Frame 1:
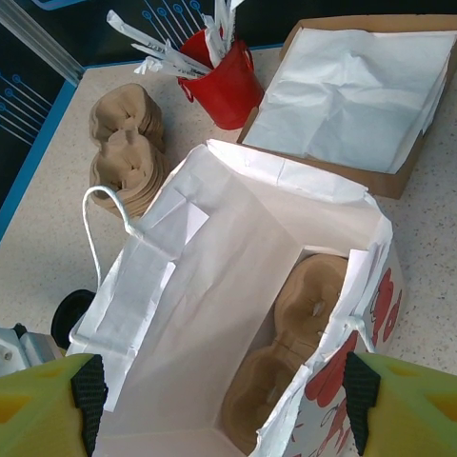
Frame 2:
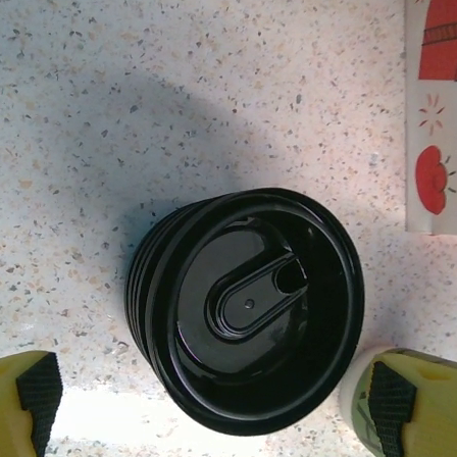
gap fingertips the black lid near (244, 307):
66 mm
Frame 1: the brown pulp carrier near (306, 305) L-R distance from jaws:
Right: 95 mm
